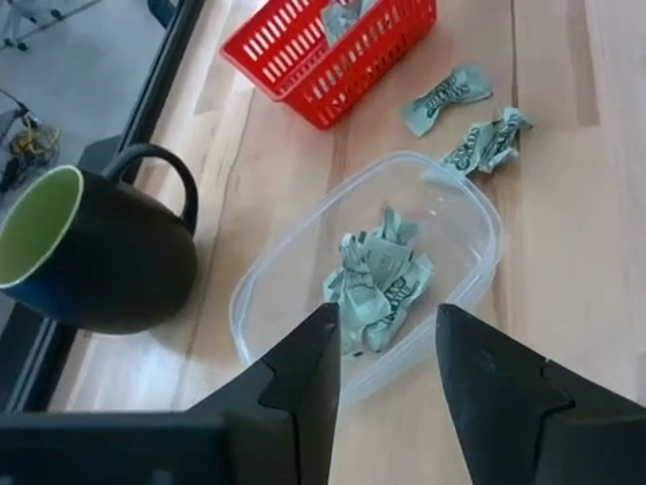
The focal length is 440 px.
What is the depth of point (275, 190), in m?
0.338
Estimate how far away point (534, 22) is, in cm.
29.5
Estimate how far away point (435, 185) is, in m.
0.276
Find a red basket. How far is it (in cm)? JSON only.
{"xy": [314, 76], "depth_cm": 29.3}
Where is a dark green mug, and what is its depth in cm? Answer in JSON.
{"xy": [93, 251], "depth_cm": 25.5}
